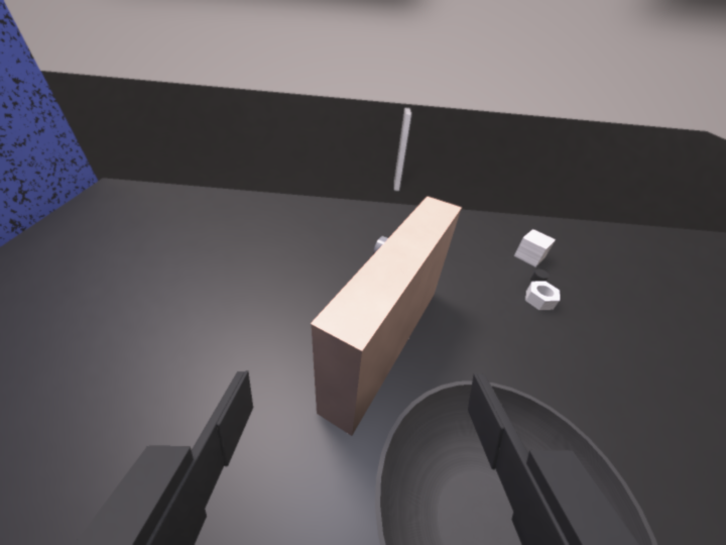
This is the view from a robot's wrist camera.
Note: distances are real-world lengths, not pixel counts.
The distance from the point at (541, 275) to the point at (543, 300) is 5.2 cm.
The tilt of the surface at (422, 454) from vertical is 49 degrees.
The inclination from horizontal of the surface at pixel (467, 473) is 3 degrees.
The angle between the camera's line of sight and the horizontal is 42 degrees.
